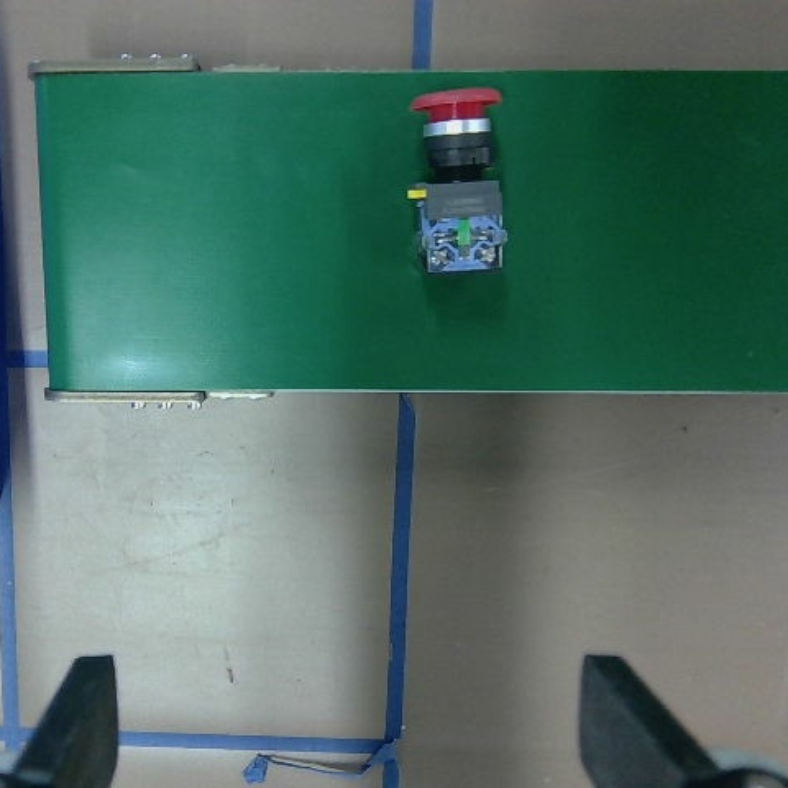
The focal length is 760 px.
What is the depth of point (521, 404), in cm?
44.1
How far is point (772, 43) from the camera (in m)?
0.412
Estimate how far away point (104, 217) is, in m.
0.365
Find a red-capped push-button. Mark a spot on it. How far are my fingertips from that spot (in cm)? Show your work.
Where the fingertips would meet: pixel (355, 670), depth ~ 16.0 cm
Red-capped push-button: pixel (447, 105), depth ~ 34.0 cm
Ahead = object depth - fingertip depth = 34.0 - 16.0 = 18.0 cm
Right of the fingertips ~ 5.5 cm
Down from the fingertips ~ -18.8 cm
Distance = sqrt(ahead**2 + right**2 + down**2) = sqrt(18.0**2 + 5.5**2 + (-18.8)**2) = 26.6 cm
